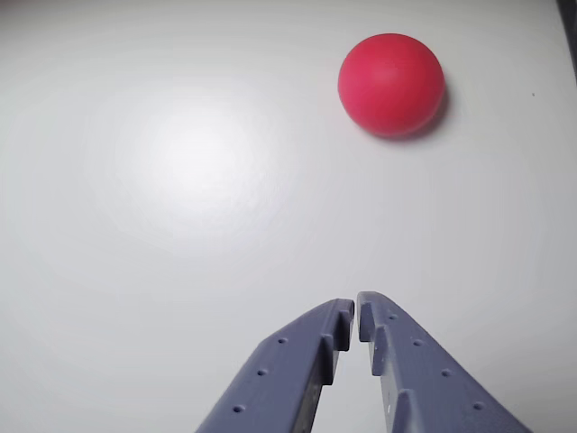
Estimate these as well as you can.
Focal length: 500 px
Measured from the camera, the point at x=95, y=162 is 11.7 in away.
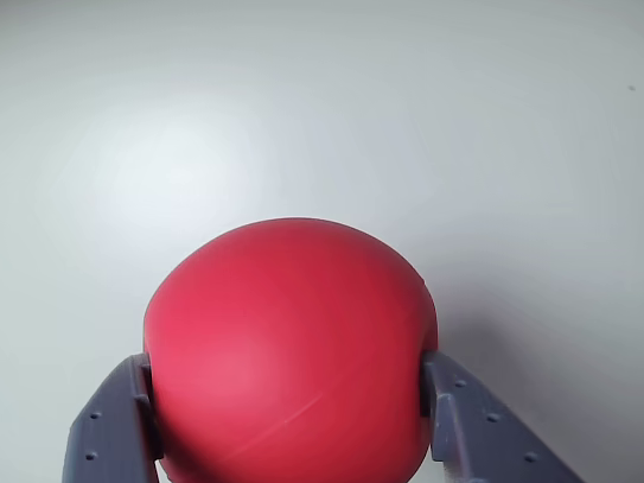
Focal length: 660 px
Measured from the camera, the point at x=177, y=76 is 10.1 in away.
